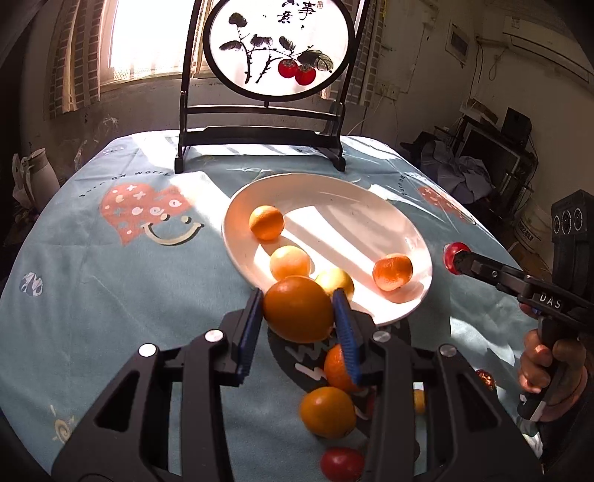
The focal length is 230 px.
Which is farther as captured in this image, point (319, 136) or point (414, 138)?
point (414, 138)

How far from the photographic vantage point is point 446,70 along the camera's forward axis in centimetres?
99.7

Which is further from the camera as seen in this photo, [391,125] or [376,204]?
[391,125]

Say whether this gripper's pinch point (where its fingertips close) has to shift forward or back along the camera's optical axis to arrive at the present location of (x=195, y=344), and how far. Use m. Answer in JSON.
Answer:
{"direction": "back", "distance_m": 0.062}

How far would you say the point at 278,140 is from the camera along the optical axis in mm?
477

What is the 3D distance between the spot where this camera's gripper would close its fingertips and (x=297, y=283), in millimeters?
13

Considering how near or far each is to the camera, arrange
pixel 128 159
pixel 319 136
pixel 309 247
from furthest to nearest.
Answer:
pixel 319 136 > pixel 128 159 > pixel 309 247

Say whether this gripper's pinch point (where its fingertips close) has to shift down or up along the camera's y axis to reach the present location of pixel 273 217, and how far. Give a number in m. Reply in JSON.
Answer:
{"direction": "up", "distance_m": 0.055}

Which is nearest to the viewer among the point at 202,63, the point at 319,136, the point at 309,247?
the point at 309,247

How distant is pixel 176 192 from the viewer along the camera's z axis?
1.013 feet

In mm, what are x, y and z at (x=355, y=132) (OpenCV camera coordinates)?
(315, -558, 1128)

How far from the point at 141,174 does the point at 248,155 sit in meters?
0.228

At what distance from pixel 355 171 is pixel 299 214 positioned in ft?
0.804

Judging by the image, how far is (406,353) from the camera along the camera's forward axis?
66mm

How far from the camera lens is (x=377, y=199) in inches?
13.68

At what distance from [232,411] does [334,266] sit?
0.183 meters

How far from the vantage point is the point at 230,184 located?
1.154ft

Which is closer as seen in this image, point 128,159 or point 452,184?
point 128,159

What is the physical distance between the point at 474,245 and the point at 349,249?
287mm

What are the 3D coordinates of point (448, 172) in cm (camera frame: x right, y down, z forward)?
(78.4, -32.8, 96.4)

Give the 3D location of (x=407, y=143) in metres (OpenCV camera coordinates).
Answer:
(0.719, -0.601, 1.280)

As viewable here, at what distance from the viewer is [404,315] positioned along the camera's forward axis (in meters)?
0.182

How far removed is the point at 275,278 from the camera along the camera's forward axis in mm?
209

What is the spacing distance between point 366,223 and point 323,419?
27.4cm

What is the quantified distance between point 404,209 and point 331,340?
0.965 ft

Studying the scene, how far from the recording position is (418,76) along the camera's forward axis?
1.014 meters

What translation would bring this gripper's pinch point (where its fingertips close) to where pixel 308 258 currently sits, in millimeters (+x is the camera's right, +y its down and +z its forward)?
(11, -13, 87)
